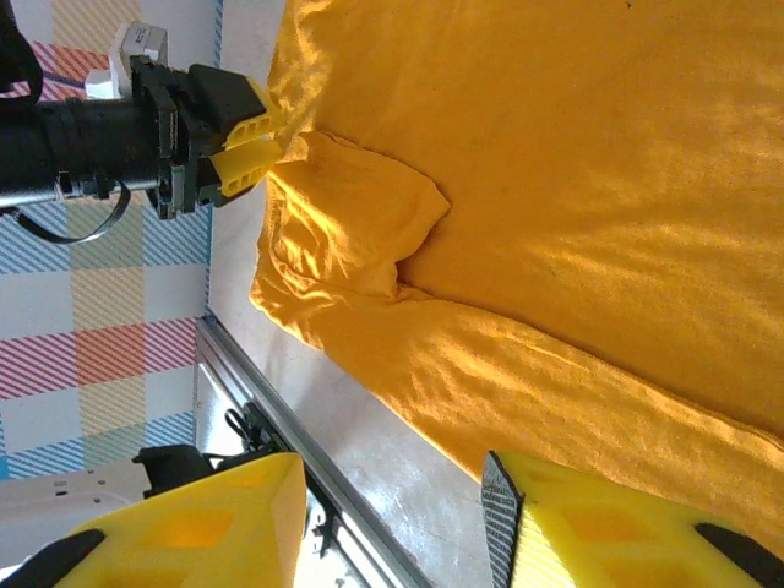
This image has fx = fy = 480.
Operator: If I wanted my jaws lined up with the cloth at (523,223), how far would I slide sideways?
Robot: 70 mm right.
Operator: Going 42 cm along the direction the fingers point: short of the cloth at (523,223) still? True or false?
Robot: False.
